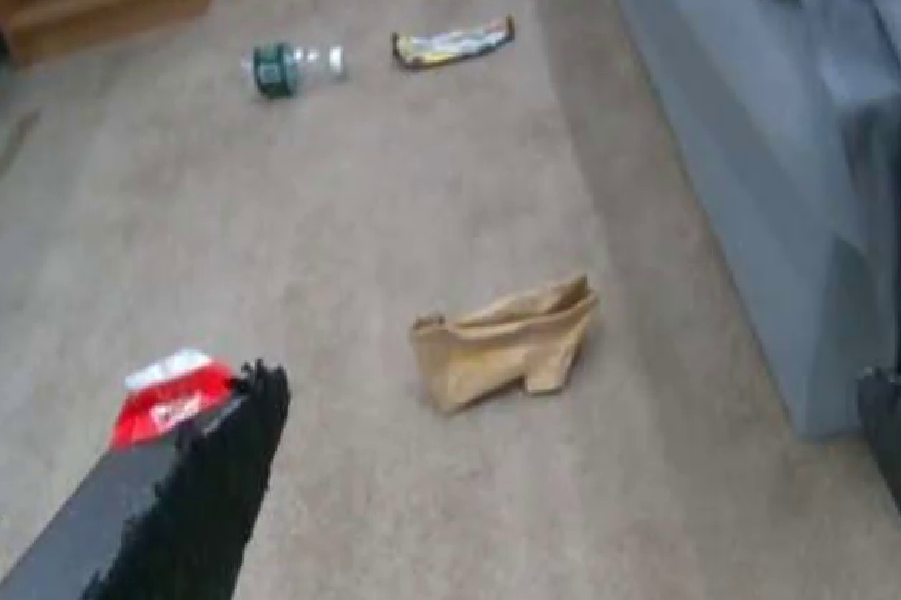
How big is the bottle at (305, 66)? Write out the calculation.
Physical size ≈ 15.7 cm
Edge pixels: (247, 74), (343, 61)
Size in pixels = √((343 - 247)² + (74 - 61)²) = 97 px
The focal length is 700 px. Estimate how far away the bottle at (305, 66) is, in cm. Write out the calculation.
Distance from the camera = focal length · physical size / size in pixels = 700 · 15.7 / 97 = 113.3 cm
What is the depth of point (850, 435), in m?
0.613
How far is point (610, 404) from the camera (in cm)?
68.1
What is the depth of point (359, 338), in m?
0.795
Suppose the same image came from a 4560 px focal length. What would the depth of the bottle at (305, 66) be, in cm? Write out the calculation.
Distance from the camera = focal length · physical size / size in pixels = 4560 · 15.7 / 97 = 738.1 cm
